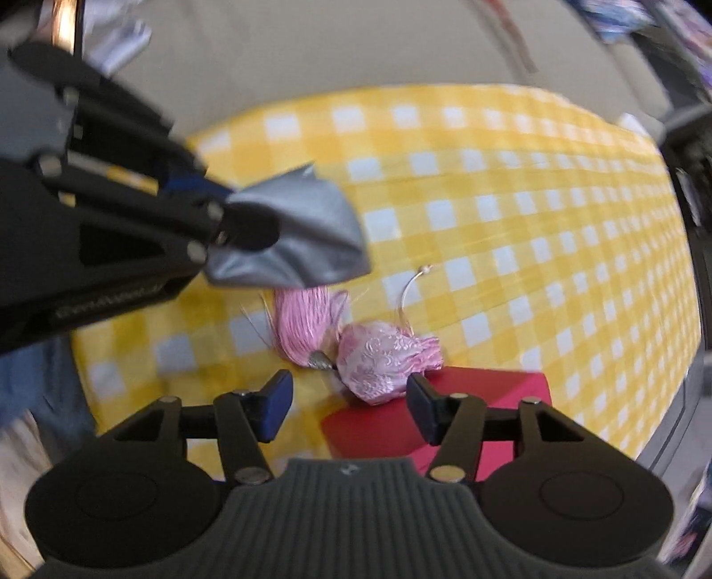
nearer the camera, the spot at pixel [538, 231] or the spot at pixel [404, 223] = spot at pixel [404, 223]
the spot at pixel [575, 342] depth value (centimetres) = 32
the spot at pixel [321, 82] range from camera (centimetres) = 28
the spot at pixel [207, 326] z-depth (centimetres) = 22
the spot at pixel [113, 437] depth estimate (centimetres) = 6
